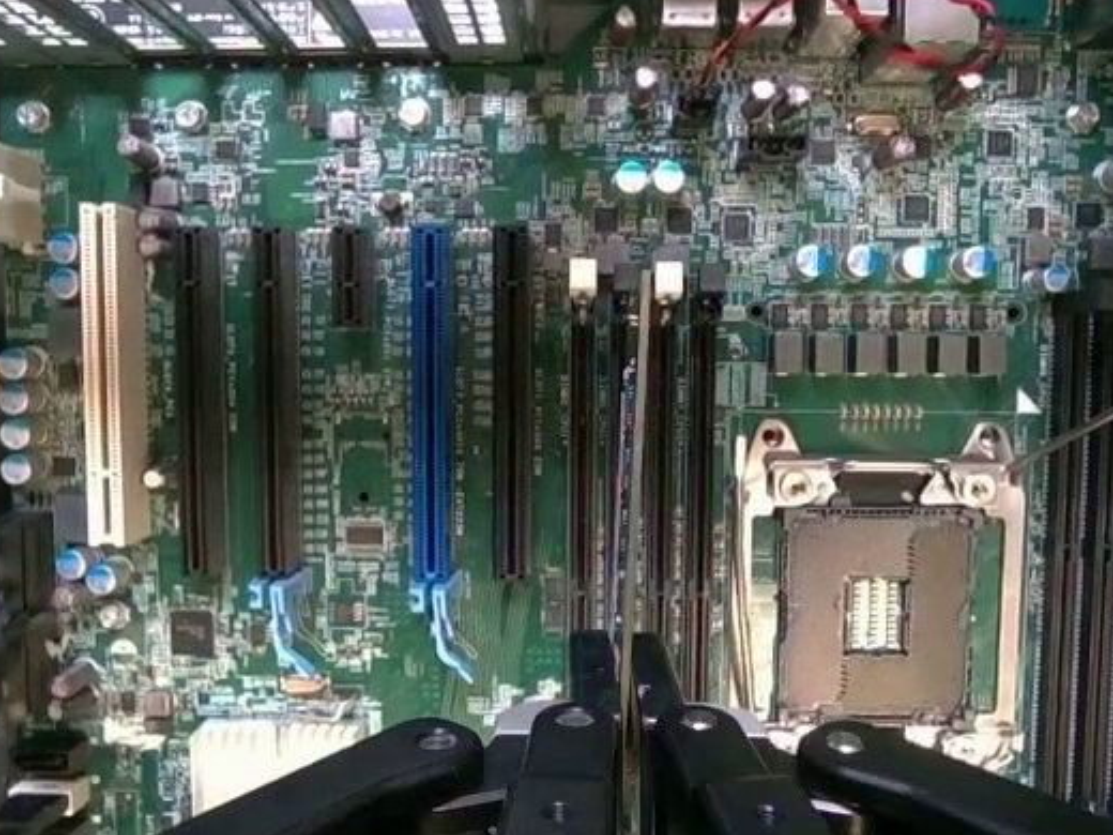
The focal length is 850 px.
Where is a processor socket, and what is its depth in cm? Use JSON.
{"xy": [874, 600], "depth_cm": 22.1}
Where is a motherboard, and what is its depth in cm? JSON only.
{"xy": [379, 150], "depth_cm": 21.8}
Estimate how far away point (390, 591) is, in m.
0.226
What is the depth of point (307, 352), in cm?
22.2
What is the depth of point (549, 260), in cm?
21.9
